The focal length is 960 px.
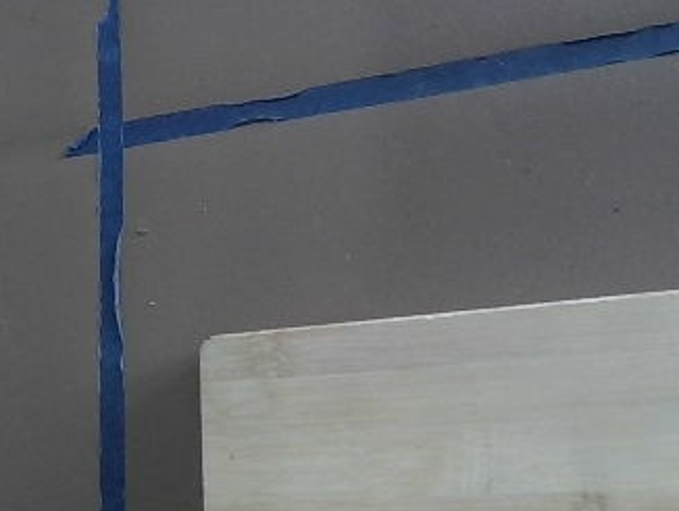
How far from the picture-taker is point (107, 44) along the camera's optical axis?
36.5 cm

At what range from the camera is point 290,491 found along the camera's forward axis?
29.5cm

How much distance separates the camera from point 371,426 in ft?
0.96

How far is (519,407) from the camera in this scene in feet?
0.93

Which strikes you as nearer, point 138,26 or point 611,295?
point 611,295

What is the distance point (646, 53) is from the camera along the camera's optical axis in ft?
1.00

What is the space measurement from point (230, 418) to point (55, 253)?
10.1 centimetres

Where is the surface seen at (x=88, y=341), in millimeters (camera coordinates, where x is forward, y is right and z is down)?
(342, -91, 31)

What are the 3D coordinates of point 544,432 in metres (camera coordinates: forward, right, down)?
(0.279, 0.059, 0.051)

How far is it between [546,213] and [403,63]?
0.07m

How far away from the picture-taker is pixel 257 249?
33.0cm

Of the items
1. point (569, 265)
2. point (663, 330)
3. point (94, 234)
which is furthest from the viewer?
point (94, 234)

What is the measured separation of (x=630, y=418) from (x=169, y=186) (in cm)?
17.4

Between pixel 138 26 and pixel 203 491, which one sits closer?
pixel 203 491

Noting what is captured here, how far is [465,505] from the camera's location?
0.919 feet

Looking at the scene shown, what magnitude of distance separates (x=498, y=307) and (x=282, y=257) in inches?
3.04

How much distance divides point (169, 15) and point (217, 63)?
0.03 m

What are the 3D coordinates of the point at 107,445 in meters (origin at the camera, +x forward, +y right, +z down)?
(0.332, -0.082, 0.067)

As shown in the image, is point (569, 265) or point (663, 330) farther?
point (569, 265)

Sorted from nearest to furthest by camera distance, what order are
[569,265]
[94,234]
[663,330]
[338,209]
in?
[663,330] → [569,265] → [338,209] → [94,234]

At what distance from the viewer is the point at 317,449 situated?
0.29m

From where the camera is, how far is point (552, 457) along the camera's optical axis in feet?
0.91
